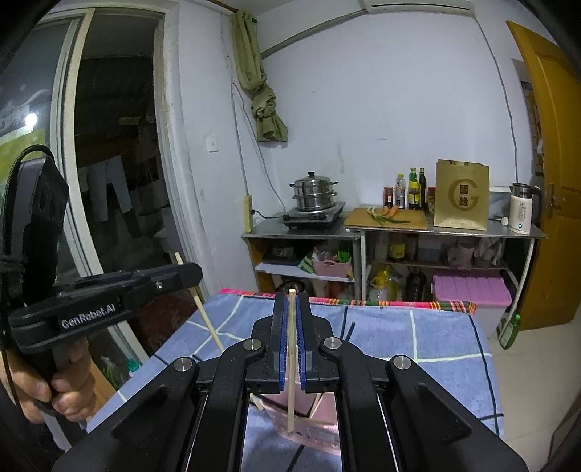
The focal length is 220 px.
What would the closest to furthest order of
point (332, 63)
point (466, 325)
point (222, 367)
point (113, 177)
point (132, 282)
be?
point (222, 367)
point (132, 282)
point (466, 325)
point (332, 63)
point (113, 177)

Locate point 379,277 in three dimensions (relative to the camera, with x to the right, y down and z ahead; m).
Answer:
(0.585, 0.221, 1.360)

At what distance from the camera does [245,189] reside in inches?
55.49

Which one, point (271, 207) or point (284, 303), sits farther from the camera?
point (271, 207)

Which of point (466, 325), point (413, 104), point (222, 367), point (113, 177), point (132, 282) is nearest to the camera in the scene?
point (222, 367)

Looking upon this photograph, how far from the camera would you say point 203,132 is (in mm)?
1086

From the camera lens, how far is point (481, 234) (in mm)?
761

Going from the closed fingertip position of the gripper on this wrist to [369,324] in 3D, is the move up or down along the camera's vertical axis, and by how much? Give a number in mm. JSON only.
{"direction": "down", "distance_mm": 151}

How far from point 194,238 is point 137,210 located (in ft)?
7.700

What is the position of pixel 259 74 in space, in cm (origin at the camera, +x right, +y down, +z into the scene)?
(-20.2, -116.6, 120.7)

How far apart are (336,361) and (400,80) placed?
63.69 inches

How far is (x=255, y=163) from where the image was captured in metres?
1.486

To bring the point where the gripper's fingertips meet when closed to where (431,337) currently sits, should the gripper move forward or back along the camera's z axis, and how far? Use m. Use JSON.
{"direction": "forward", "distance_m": 0.256}

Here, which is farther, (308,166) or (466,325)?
(308,166)

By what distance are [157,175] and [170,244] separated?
131.4 cm

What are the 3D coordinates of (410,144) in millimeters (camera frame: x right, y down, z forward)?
(772, -635, 1173)

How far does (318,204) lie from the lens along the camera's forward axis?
1.303m

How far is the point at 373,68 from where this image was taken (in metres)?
1.066

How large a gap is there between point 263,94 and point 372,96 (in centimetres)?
77.1

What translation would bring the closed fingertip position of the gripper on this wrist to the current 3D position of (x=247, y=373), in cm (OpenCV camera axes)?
(-1.5, 0.8, -6.3)

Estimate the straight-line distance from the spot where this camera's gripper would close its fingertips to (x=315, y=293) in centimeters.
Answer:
155.4

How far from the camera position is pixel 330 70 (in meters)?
1.198

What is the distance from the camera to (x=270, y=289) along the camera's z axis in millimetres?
1662

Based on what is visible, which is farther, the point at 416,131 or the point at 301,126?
the point at 301,126

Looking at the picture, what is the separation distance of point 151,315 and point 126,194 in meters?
1.409

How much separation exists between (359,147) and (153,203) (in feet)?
9.387

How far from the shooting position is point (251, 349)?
75 millimetres
